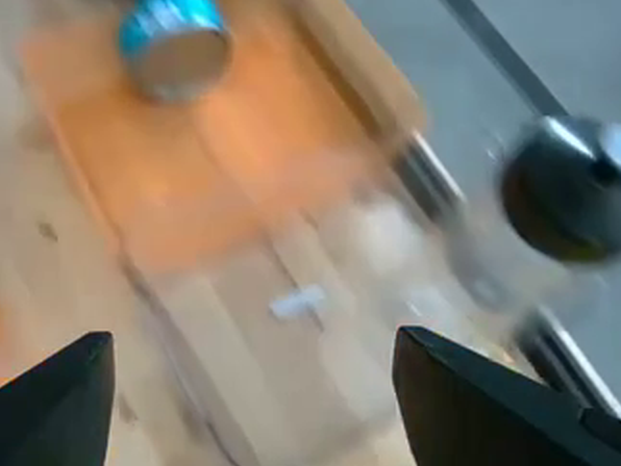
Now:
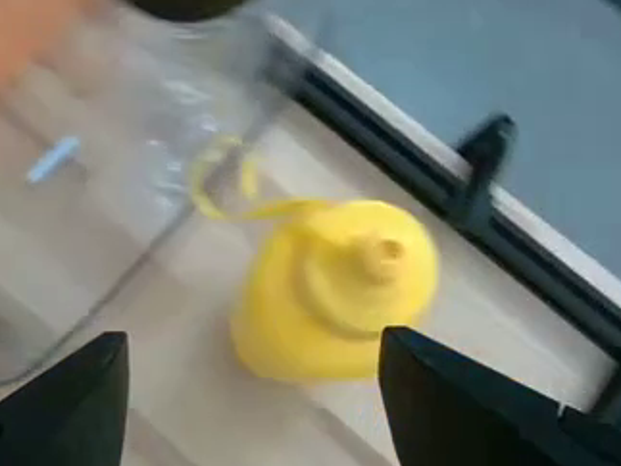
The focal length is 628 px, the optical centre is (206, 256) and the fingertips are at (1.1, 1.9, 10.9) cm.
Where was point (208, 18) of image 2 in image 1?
[560, 259]
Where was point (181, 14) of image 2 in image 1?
[546, 248]
